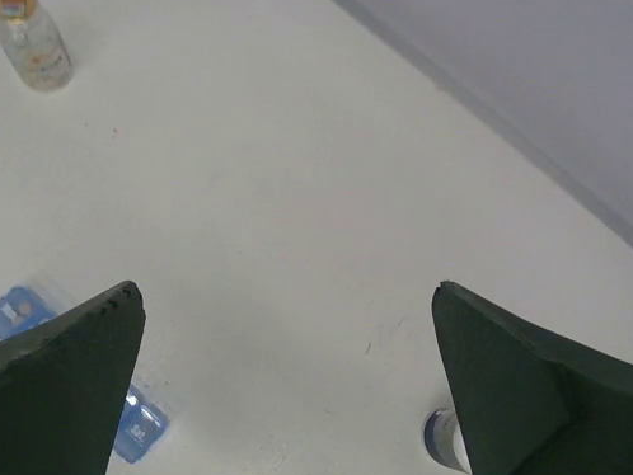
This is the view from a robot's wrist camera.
Input: Report the depth value at pixel x=567, y=413. Use centimeters. Just the number.
Output: 8.0
Input: Report the depth value at pixel x=153, y=424. Use centimeters. Just the number.
Output: 39.7
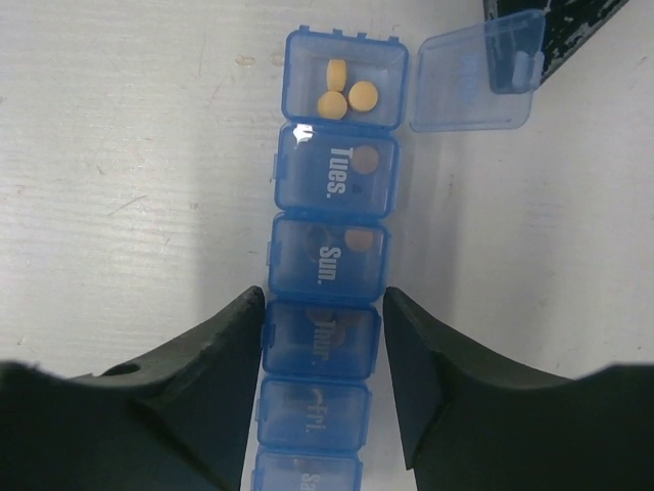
Input: Report the depth value at pixel x=525, y=77. Use centimeters. Just the number.
Output: 10.8
Input: Report the depth value at pixel x=591, y=26. Use centimeters. Just the number.
Output: 9.7
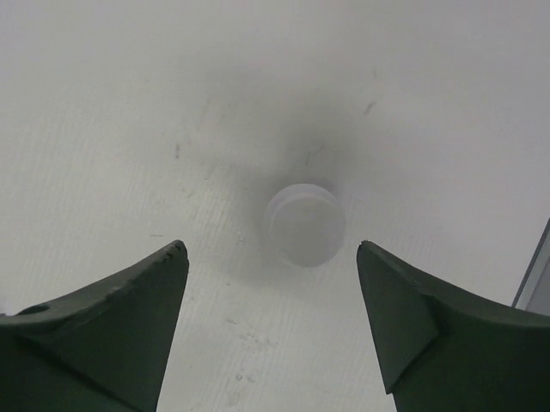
Input: Report the depth value at pixel x=58, y=360. Use centimeters. Just the number.
Output: 6.1
Input: Report the depth value at pixel x=283, y=32. Use centimeters. Just the number.
Output: 24.7
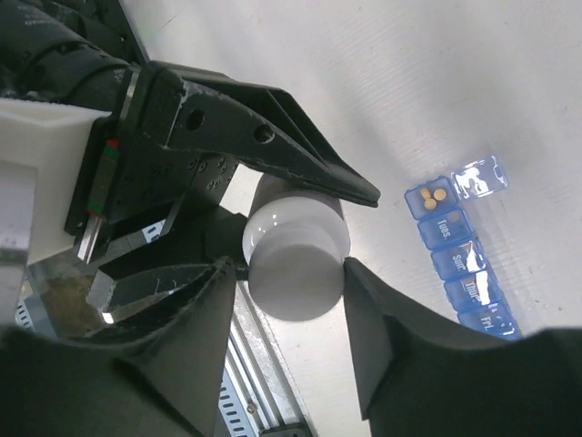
Input: Report the depth value at pixel x=360, y=303. Use centimeters. Just the number.
Output: 10.7
Input: Report the depth value at pixel x=468, y=340. Use centimeters. Just the number.
Output: 6.4
